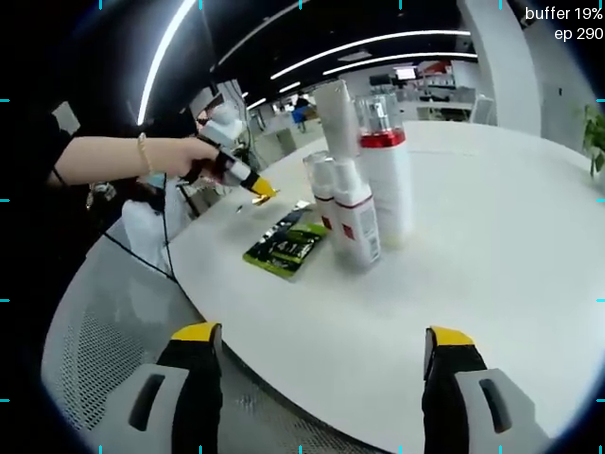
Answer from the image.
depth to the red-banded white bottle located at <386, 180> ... 17.3 cm.
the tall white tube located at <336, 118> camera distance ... 17.1 cm.
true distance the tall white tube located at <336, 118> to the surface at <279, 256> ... 19.0 cm.
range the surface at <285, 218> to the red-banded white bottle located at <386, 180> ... 22.3 cm.
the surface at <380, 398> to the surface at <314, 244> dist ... 20.2 cm.
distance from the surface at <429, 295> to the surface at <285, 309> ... 14.9 cm.
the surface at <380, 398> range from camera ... 10.5 cm.
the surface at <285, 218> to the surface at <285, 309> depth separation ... 15.5 cm.
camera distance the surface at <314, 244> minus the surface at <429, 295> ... 10.7 cm.
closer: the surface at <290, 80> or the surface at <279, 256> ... The surface at <279, 256>.
